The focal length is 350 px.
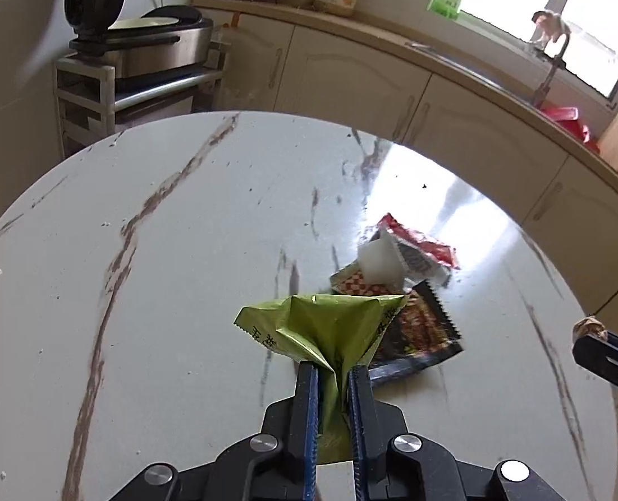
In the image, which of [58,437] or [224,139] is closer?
[58,437]

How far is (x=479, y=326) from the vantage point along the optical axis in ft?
0.835

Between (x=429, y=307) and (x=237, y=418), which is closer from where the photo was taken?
(x=237, y=418)

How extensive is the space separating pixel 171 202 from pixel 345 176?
18.2 cm

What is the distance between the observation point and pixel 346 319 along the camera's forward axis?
12.3 centimetres

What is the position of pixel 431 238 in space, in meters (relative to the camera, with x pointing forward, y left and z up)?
(0.318, -0.115, 0.013)

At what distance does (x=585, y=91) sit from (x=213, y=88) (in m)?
1.431

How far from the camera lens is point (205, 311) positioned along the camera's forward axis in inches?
8.28

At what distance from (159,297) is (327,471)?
5.71 inches

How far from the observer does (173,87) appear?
80.0cm

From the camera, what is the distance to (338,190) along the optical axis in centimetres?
34.3

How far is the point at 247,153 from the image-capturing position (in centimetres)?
35.6

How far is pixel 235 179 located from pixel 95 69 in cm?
61.8

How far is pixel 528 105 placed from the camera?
31.34 inches

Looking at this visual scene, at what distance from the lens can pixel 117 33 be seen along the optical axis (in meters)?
0.596

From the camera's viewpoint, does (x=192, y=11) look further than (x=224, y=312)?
Yes

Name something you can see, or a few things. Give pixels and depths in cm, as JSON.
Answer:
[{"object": "green packet", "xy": [323, 330], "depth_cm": 12.2}, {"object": "round marble table", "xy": [160, 288], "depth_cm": 21.4}]

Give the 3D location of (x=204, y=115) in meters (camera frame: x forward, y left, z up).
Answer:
(0.408, 0.133, 0.172)
